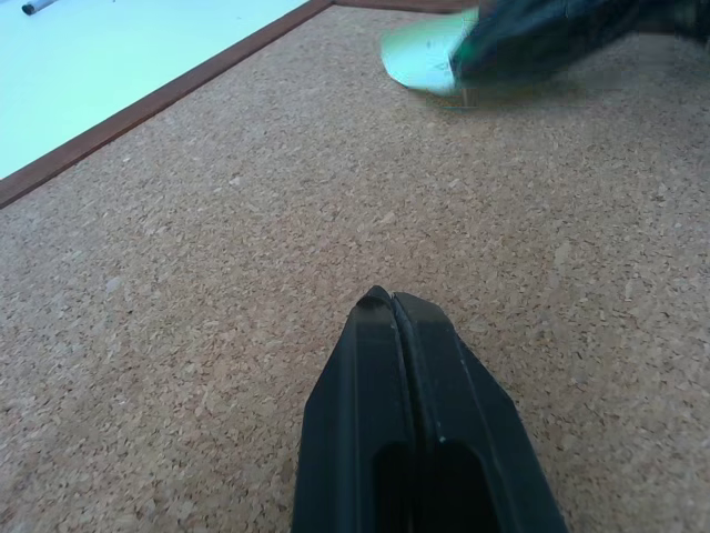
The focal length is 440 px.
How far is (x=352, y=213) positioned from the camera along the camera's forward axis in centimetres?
13.4

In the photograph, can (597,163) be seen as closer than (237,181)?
Yes

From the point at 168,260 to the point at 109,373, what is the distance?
0.126 feet

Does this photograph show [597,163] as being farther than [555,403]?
Yes

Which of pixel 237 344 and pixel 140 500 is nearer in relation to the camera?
pixel 140 500

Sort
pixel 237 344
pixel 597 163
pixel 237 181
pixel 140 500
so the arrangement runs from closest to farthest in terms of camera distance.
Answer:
pixel 140 500, pixel 237 344, pixel 597 163, pixel 237 181

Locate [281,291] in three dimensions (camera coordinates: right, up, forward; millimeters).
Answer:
(-20, -4, 118)

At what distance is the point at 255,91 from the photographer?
20.1 centimetres

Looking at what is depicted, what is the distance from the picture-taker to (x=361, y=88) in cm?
18.7

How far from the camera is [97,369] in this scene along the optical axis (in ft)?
0.36

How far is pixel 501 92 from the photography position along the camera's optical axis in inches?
6.60

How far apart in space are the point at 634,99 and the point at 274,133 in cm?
13.4

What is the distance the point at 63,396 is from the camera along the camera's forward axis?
107 mm

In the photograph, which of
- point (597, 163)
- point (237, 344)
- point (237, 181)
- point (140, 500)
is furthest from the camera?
point (237, 181)

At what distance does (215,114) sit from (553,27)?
13.8 cm

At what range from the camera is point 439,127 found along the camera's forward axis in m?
0.16

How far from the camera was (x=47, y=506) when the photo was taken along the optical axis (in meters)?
0.09

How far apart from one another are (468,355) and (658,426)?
0.04m

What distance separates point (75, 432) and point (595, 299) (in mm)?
126

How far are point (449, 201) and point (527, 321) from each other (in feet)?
0.15

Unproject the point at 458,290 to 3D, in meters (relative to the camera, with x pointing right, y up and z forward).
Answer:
(0.027, -0.004, 0.110)

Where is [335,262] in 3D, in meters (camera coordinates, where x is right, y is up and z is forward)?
(-0.005, 0.004, 0.122)

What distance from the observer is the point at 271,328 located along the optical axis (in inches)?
4.36
